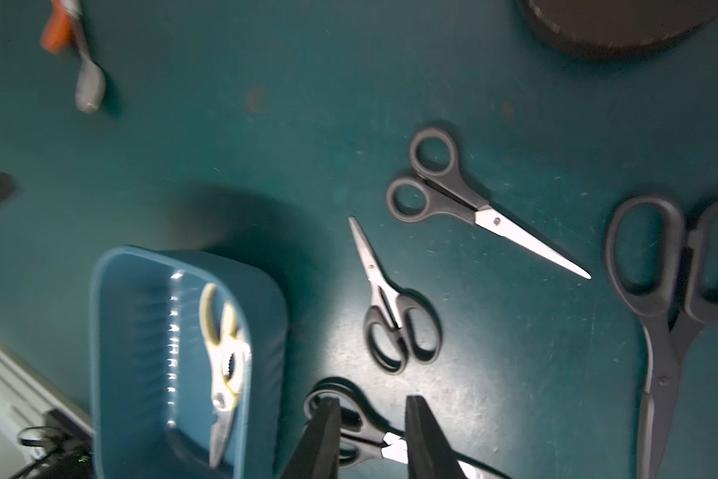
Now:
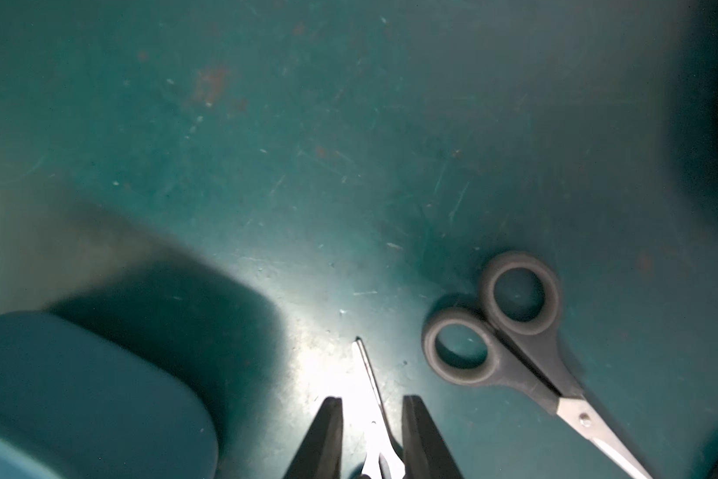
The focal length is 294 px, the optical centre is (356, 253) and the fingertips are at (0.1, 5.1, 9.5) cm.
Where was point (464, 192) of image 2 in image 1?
[390, 105]
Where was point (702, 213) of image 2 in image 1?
[537, 63]
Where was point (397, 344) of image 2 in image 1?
[374, 212]
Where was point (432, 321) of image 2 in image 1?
[388, 188]
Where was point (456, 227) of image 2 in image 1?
[391, 128]
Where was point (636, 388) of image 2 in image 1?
[529, 192]
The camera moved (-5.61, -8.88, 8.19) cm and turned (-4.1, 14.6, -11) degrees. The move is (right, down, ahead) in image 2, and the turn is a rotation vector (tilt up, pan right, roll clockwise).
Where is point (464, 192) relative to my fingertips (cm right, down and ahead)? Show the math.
In image 1: (390, 105)
Lens distortion: small
Corrected for the turn = (390, 105) rotated by (4.1, -14.6, 11) degrees = (346, 82)
Shift in x = 346 − 464 = -118 px
Pixels from centre = 346 − 356 = -10 px
Depth = (focal length × move right − pixels from centre × move ahead) ÷ shift = (294 × (-5.61) − (-10) × 8.19) ÷ (-118) = (-1649.34 − (-81.9)) ÷ (-118) = -1567.44 ÷ (-118) = 13.3 cm
Right of the camera ≈ 4.9 cm
Down from the camera ≈ -2.6 cm
From the fingertips = (right, down, depth) − fingertips = (4.9, -2.6, 13.3) − (0.1, 5.1, 9.5) = (4.8, -7.7, 3.8) cm
Would the fingertips close on that exact spot? no
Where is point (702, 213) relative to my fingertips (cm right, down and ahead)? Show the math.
In image 1: (537, 63)
Lens distortion: small
Corrected for the turn = (537, 63) rotated by (4.1, -14.6, 11) degrees = (482, 87)
Shift in x = 482 − 702 = -220 px
Pixels from centre = 482 − 356 = 126 px
Depth = (focal length × move right − pixels from centre × move ahead) ÷ shift = (294 × (-5.61) − 126 × 8.19) ÷ (-220) = (-1649.34 − 1031.94) ÷ (-220) = -2681.28 ÷ (-220) = 12.2 cm
Right of the camera ≈ 14.4 cm
Down from the camera ≈ -1.5 cm
From the fingertips = (right, down, depth) − fingertips = (14.4, -1.5, 12.2) − (0.1, 5.1, 9.5) = (14.3, -6.6, 2.7) cm
Would the fingertips close on that exact spot? no
